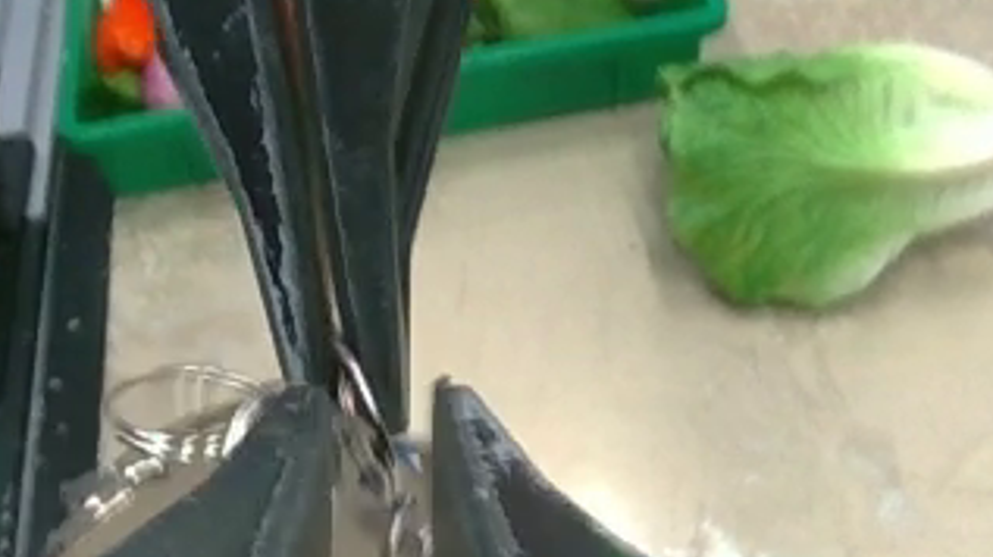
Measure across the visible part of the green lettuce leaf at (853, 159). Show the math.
Actual size ≈ 11.1 cm
Endpoints: (842, 50), (867, 284)
Size in pixels = √((867 − 842)² + (284 − 50)²) = 235 px
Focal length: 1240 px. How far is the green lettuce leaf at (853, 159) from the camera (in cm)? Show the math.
Depth = focal length × actual size / size in pixels = 1240 × 11.1 / 235 = 58.6 cm
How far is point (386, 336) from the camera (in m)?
0.16
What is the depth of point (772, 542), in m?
0.52
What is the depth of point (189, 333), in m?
0.64
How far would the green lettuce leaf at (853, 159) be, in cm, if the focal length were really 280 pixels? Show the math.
Depth = focal length × actual size / size in pixels = 280 × 11.1 / 235 = 13.2 cm
